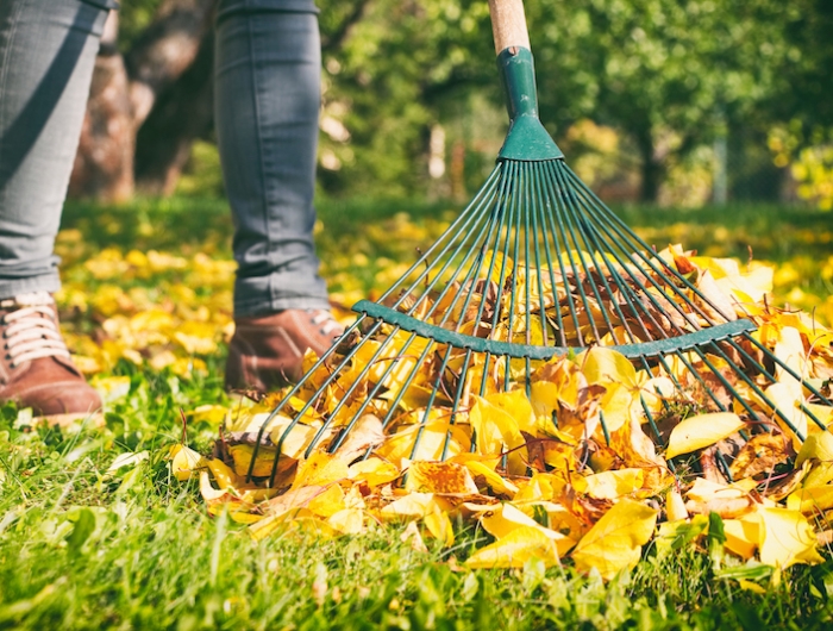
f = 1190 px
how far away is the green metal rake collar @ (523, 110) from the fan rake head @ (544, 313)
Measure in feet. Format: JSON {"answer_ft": 0.7}
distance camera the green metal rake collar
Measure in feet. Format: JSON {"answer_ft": 3.8}
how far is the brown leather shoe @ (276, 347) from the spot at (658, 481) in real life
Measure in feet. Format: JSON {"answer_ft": 1.6}
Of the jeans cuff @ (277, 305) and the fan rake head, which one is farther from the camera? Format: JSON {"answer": "jeans cuff"}
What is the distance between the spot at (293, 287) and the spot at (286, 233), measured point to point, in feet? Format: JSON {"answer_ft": 0.2}
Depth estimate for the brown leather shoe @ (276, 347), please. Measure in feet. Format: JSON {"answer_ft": 4.4}
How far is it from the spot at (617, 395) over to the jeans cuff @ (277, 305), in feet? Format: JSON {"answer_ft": 1.5}
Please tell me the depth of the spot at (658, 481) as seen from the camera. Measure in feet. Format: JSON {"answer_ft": 3.3}
